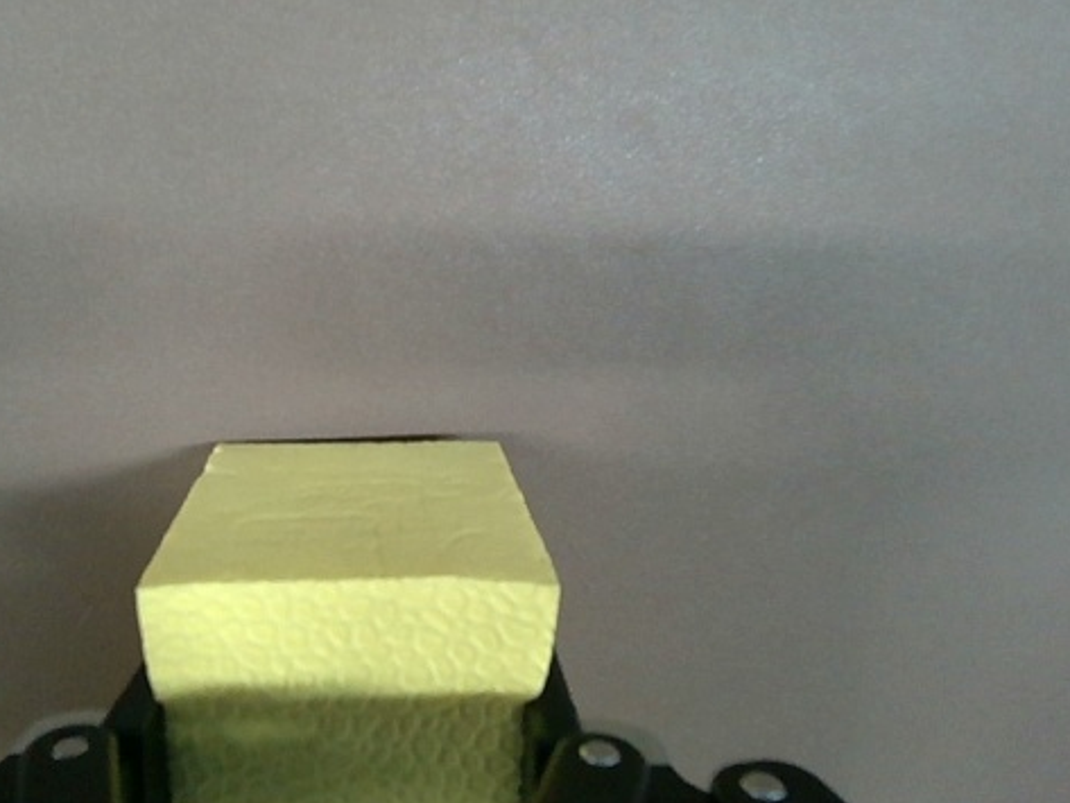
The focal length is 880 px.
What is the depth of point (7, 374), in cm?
17.2
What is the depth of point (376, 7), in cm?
17.3
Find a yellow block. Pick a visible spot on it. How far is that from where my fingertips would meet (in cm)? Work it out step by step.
Where the fingertips would meet: pixel (357, 698), depth ≈ 16.4 cm
Yellow block: pixel (347, 600), depth ≈ 12.1 cm
Forward = object depth − fingertip depth = 12.1 − 16.4 = -4.3 cm
Right of the fingertips ≈ 0.1 cm
Down from the fingertips ≈ -3.0 cm
Distance = √(forward² + right² + down²) = √((-4.3)² + 0.1² + (-3.0)²) = 5.2 cm
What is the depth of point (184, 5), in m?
0.166
